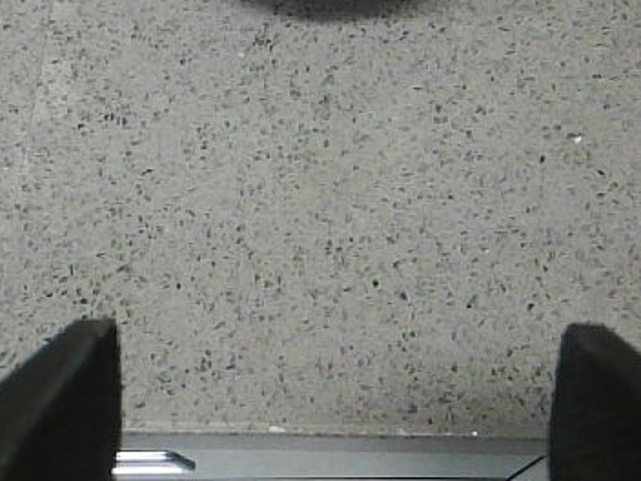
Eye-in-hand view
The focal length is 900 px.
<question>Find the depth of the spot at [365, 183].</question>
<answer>Roughly 0.313 meters from the viewpoint.</answer>
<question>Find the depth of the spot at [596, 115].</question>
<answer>Roughly 0.317 meters from the viewpoint.</answer>
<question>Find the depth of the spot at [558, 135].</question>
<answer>Roughly 0.315 meters from the viewpoint.</answer>
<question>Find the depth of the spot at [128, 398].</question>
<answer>Roughly 0.294 meters from the viewpoint.</answer>
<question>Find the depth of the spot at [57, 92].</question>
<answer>Roughly 0.333 meters from the viewpoint.</answer>
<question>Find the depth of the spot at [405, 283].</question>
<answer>Roughly 0.301 meters from the viewpoint.</answer>
